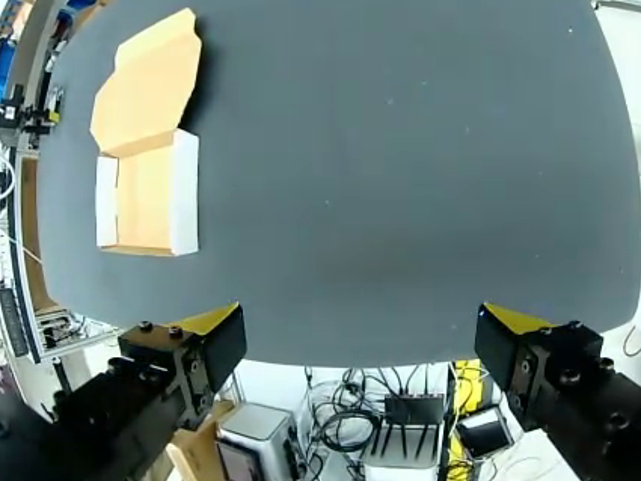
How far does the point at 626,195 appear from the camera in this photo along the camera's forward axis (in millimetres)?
194

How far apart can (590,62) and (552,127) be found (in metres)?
0.094

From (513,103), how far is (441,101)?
0.230ft

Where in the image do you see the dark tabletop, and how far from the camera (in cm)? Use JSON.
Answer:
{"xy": [389, 109], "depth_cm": 27.3}

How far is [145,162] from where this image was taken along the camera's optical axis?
401 millimetres

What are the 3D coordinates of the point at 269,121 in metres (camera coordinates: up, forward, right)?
(0.126, 0.321, -0.058)

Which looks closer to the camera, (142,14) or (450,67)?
(450,67)

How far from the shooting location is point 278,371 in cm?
115.0

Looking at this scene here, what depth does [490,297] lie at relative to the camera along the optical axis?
0.841 ft

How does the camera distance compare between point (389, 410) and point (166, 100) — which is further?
point (389, 410)

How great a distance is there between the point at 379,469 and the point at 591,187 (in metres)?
0.960

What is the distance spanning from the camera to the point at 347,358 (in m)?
0.314

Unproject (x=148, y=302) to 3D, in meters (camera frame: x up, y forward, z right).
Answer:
(-0.099, 0.424, -0.261)

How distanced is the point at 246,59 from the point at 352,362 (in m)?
0.360

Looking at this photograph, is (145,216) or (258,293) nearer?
(258,293)

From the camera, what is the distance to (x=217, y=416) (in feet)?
4.013

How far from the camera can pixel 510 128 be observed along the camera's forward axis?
0.768 ft

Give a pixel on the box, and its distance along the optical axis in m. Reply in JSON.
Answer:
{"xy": [151, 193], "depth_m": 0.399}

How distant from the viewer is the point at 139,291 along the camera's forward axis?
43.1cm
